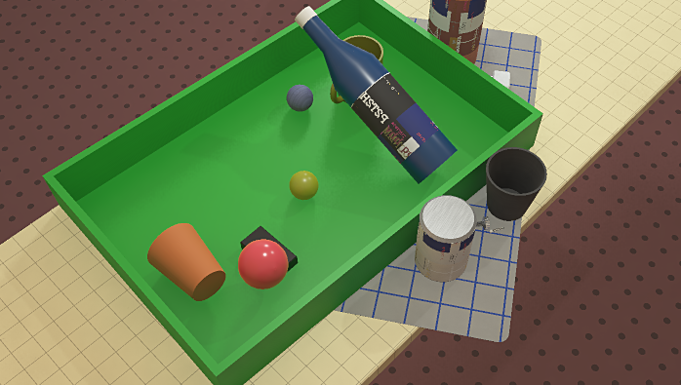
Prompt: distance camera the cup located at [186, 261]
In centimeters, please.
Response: About 97.3 centimetres

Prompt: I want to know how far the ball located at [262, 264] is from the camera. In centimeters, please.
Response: About 95.7 centimetres

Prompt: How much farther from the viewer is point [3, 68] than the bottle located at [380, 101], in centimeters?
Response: About 114.3 centimetres

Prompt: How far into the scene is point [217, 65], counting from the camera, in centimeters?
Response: About 219.9 centimetres

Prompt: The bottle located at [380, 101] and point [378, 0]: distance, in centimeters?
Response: About 27.0 centimetres

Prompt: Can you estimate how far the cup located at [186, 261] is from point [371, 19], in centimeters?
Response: About 56.2 centimetres

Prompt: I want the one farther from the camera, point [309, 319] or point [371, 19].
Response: Point [371, 19]

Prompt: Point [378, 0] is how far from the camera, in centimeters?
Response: About 125.3 centimetres

